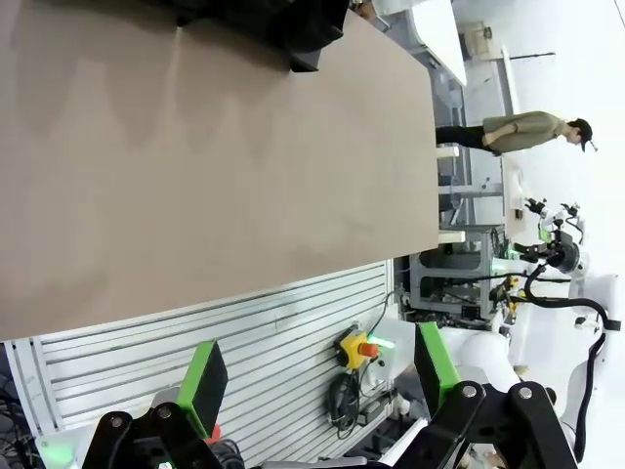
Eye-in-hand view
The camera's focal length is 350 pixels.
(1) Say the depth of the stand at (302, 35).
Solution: 41.3 centimetres.
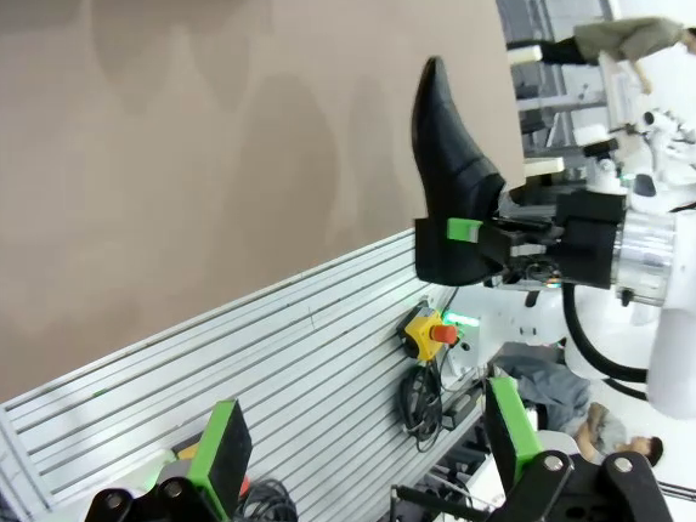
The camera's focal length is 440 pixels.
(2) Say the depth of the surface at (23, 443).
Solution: 38.5 centimetres.
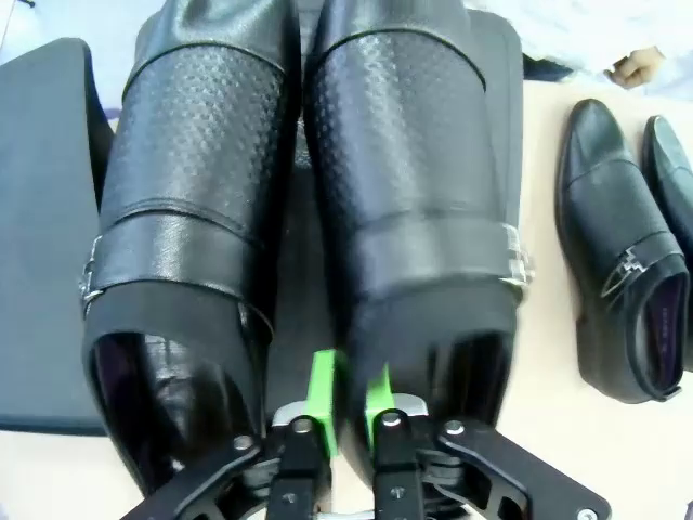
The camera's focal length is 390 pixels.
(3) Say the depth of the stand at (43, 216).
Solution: 17.8 centimetres.
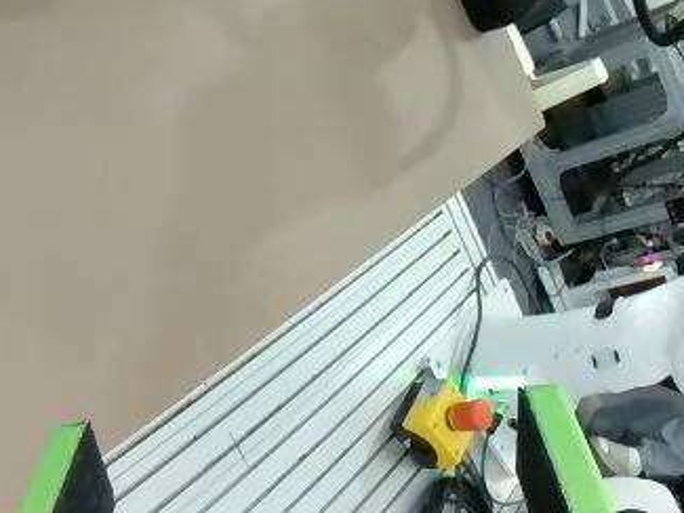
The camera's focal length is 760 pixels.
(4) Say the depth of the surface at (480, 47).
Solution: 94.3 centimetres.
